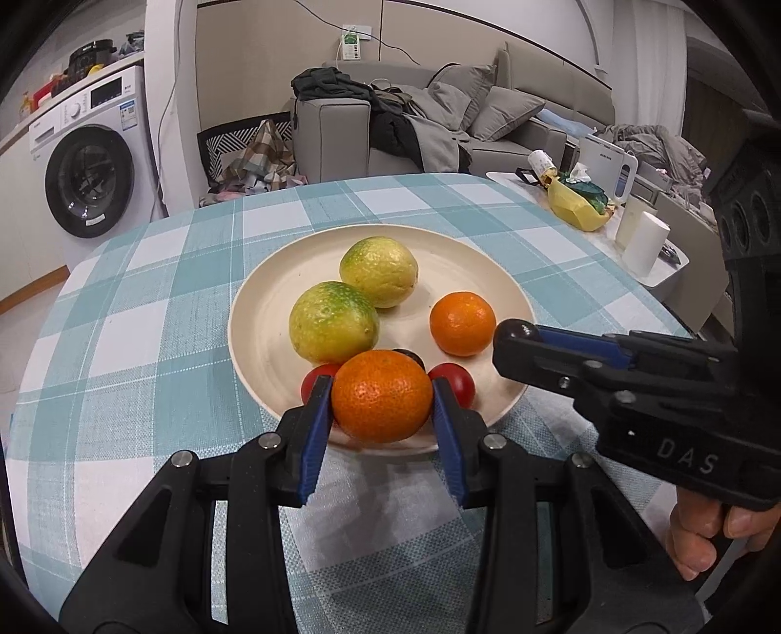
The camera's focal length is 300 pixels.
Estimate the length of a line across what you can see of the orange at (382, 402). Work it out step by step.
Physical span ≈ 3.8 cm
Opposite edges: (382, 349), (382, 444)
Apparent span = 444 − 349 = 95 px
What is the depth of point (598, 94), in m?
1.90
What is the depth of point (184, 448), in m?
0.13
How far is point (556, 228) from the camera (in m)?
0.37
